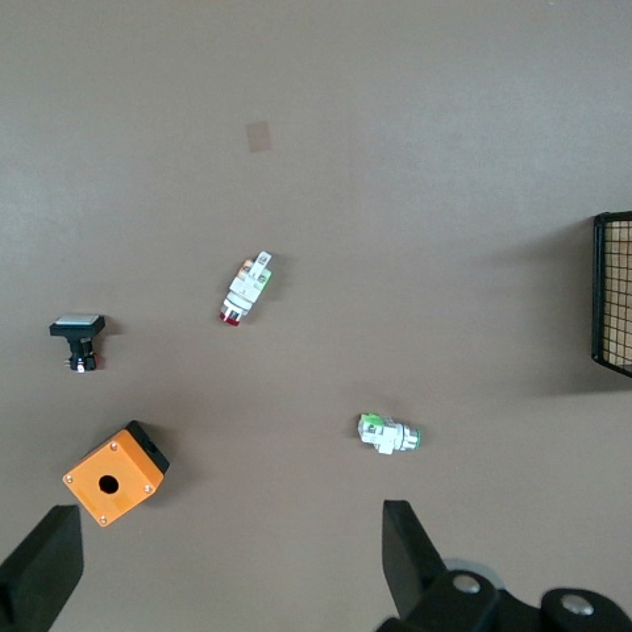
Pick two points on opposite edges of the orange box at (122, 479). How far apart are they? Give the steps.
Actual span ≈ 7.4 cm
Edges: (97, 447), (140, 502)
Span in the image = √((140 − 97)² + (502 − 447)²) = 70 px
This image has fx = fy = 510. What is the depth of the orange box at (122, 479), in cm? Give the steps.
Distance = focal length × actual span / span in the image = 510 × 7.4 / 70 = 53.9 cm
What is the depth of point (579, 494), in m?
0.57
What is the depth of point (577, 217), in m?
0.52
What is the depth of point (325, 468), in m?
0.59
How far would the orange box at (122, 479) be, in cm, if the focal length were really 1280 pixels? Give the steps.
Distance = focal length × actual span / span in the image = 1280 × 7.4 / 70 = 135.3 cm
